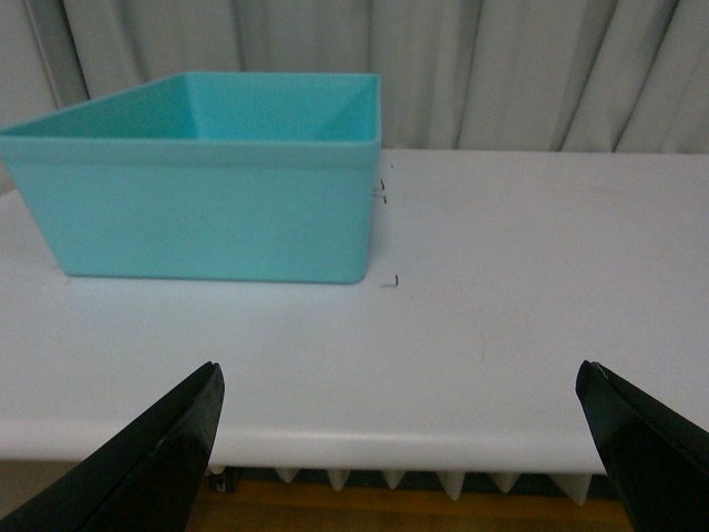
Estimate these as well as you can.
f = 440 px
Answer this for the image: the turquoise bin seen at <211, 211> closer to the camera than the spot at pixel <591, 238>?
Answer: Yes
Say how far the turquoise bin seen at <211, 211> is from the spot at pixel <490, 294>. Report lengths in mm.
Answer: Approximately 223 millimetres.
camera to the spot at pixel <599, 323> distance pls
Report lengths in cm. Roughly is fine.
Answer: I'd estimate 33 centimetres.
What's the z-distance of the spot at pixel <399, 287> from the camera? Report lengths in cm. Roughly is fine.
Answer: Roughly 36 centimetres.
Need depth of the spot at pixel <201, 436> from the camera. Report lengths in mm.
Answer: Roughly 89 millimetres.
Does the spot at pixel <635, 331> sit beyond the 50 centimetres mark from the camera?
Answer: No
